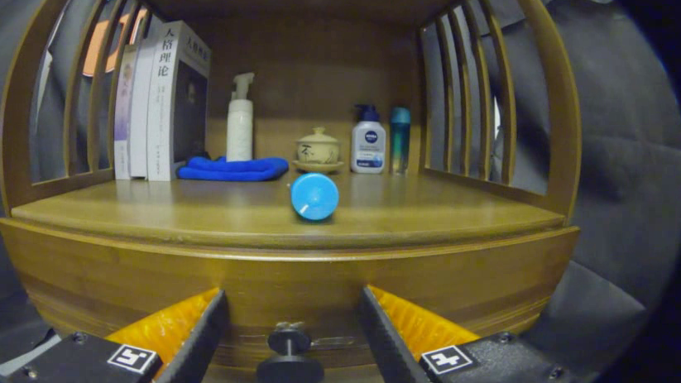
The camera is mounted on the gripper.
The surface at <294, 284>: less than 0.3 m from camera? yes
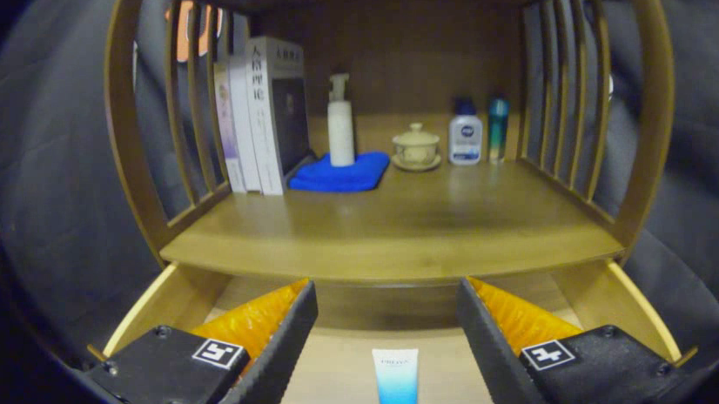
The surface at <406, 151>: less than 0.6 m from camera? yes
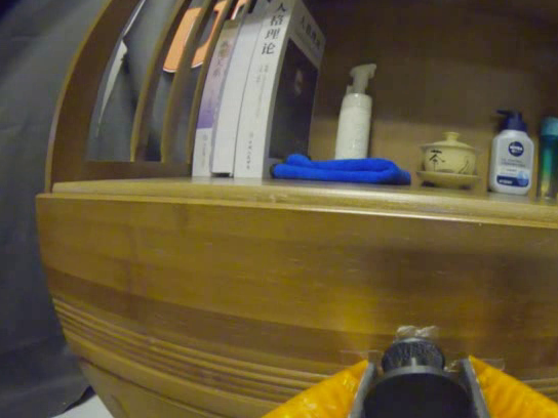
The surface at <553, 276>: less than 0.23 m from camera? yes
